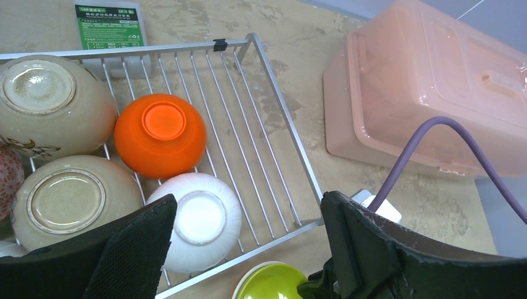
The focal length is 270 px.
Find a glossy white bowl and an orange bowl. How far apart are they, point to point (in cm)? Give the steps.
Glossy white bowl: at (207, 222), depth ≈ 27.4 cm
Orange bowl: at (160, 126), depth ≈ 29.3 cm
Difference across the image ≈ 11.6 cm
Depth difference = 29.3 − 27.4 = 1.9 cm
Total distance = √(difference across the image² + depth difference²) = √(11.6² + 1.9²) = 11.8 cm
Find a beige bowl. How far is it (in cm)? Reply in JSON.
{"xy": [57, 104], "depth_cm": 25.3}
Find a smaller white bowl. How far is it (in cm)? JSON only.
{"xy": [13, 250], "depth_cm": 23.7}
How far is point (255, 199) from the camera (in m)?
0.42
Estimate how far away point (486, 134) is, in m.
0.37
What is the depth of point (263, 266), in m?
0.33
